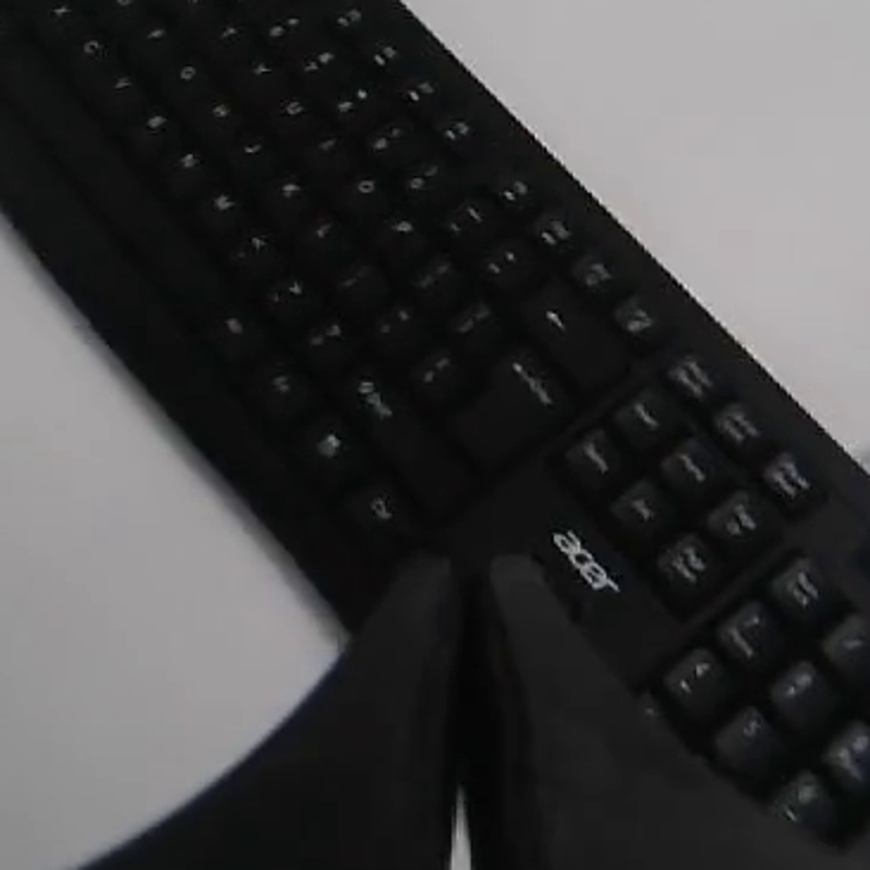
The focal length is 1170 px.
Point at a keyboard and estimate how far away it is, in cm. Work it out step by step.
Location: (333, 255)
Endpoints: (279, 537), (605, 215)
Size in pixels = sqrt((605 - 279)**2 + (537 - 215)**2) = 458 px
True size ~ 13.9 cm
Distance from the camera = focal length * true size / size in pixels = 1170 * 13.9 / 458 = 35.5 cm
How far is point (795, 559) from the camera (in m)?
0.318
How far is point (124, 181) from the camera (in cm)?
37.0
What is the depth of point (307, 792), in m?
0.071
